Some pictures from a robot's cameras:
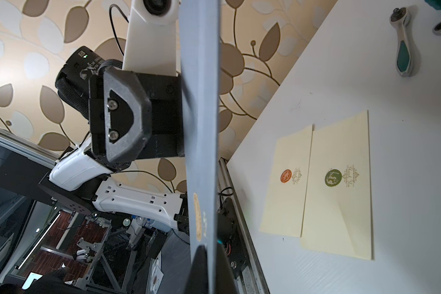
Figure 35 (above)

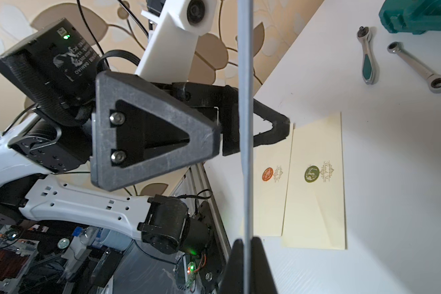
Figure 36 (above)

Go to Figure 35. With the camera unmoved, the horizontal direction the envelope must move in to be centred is left.
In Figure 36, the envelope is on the right.
